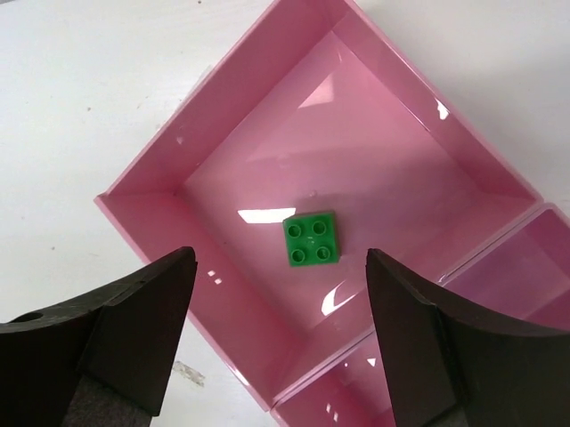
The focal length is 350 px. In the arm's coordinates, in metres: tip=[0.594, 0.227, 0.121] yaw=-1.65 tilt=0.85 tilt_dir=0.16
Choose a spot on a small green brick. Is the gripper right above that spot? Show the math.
Small green brick: at (312, 240)
Where the gripper would land: (313, 235)
Gap right in the image ≈ -0.001 m
Gap up in the image ≈ -0.002 m
Image right, in the arm's axes = (cos(yaw), sin(yaw)) = (cos(-1.65), sin(-1.65)) = (-0.079, -0.997)
Image up, in the arm's axes = (-sin(yaw), cos(yaw)) = (0.997, -0.079)
Move = gap right × image right + gap up × image up = -0.001 × (-0.079, -0.997) + (-0.002) × (0.997, -0.079) = (-0.002, 0.001) m
Goal = tip + move = (0.594, 0.227) + (-0.002, 0.001) = (0.592, 0.228) m
Length of the move = √((-0.002)² + 0.001²) = 0.002 m
Lined up (within 0.02 m)? 0.002 < 0.02, so yes
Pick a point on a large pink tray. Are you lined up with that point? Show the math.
Large pink tray: at (313, 119)
Where the gripper would land: (313, 235)
Gap right in the image ≈ -0.003 m
Gap up in the image ≈ 0.076 m
Image right, in the arm's axes = (cos(yaw), sin(yaw)) = (cos(-1.65), sin(-1.65)) = (-0.079, -0.997)
Image up, in the arm's axes = (-sin(yaw), cos(yaw)) = (0.997, -0.079)
Move = gap right × image right + gap up × image up = -0.003 × (-0.079, -0.997) + 0.076 × (0.997, -0.079) = (0.076, -0.003) m
Goal = tip + move = (0.594, 0.227) + (0.076, -0.003) = (0.670, 0.224) m
Length of the move = √(0.076² + (-0.003)²) = 0.076 m
Lined up (within 0.02 m)? 0.076 ≥ 0.02, so no
